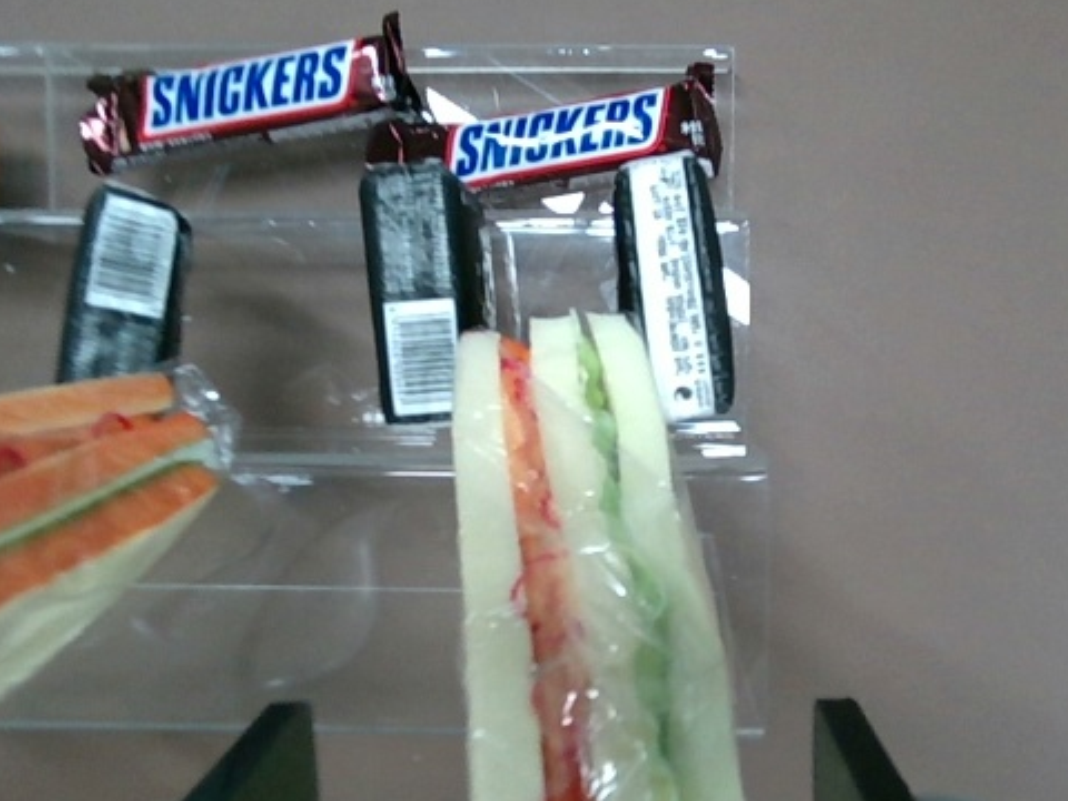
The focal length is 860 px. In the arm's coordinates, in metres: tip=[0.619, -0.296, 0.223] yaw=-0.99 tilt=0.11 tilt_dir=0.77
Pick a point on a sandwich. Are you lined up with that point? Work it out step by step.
Sandwich: pixel (592, 657)
Going straight down, the gripper lands at: (572, 709)
Gap right in the picture ≈ 0.004 m
Gap up in the picture ≈ 0.007 m
Picture right, in the arm's axes = (cos(yaw), sin(yaw)) = (cos(-0.99), sin(-0.99)) = (0.549, -0.836)
Picture up, in the arm's axes = (-sin(yaw), cos(yaw)) = (0.836, 0.549)
Move = gap right × picture right + gap up × picture up = 0.004 × (0.549, -0.836) + 0.007 × (0.836, 0.549) = (0.008, 0.000) m
Target = tip + move = (0.619, -0.296) + (0.008, 0.000) = (0.627, -0.296) m
Distance to move = √(0.008² + 0.000²) = 0.008 m
Lined up (within 0.02 m)? 0.008 < 0.02, so yes
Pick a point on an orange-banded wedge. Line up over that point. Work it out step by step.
Orange-banded wedge: pixel (41, 528)
Going straight down, the gripper lands at: (572, 709)
Gap right in the picture ≈ -0.121 m
Gap up in the picture ≈ 0.030 m
Picture right, in the arm's axes = (cos(yaw), sin(yaw)) = (cos(-0.99), sin(-0.99)) = (0.549, -0.836)
Picture up, in the arm's axes = (-sin(yaw), cos(yaw)) = (0.836, 0.549)
Move = gap right × picture right + gap up × picture up = -0.121 × (0.549, -0.836) + 0.030 × (0.836, 0.549) = (-0.041, 0.118) m
Target = tip + move = (0.619, -0.296) + (-0.041, 0.118) = (0.578, -0.178) m
Distance to move = √((-0.041)² + 0.118²) = 0.125 m
Lined up to begin with (within 0.02 m)? 0.125 ≥ 0.02, so no
